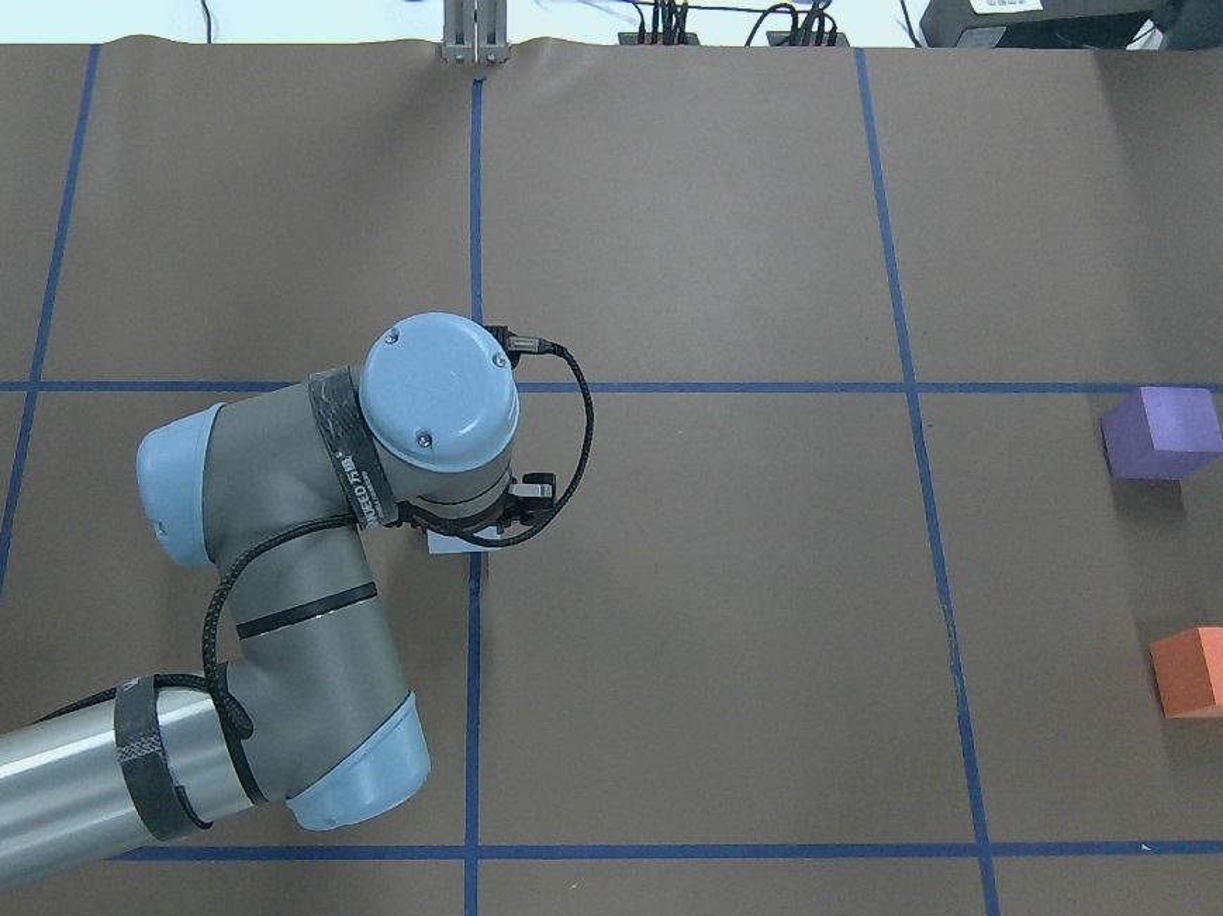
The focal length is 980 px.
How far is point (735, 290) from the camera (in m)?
0.94
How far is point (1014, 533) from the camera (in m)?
0.85
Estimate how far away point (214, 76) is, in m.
1.02
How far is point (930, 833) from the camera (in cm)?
76.4
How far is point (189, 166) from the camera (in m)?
0.98
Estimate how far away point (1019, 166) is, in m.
0.99
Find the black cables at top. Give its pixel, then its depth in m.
(659, 24), 1.135 m
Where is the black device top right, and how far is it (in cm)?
(947, 24), 115.4 cm
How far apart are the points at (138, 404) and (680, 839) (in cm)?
59.8
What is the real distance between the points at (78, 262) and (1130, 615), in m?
0.99
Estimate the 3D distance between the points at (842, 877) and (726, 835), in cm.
9.1
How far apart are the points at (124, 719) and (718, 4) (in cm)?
111.9
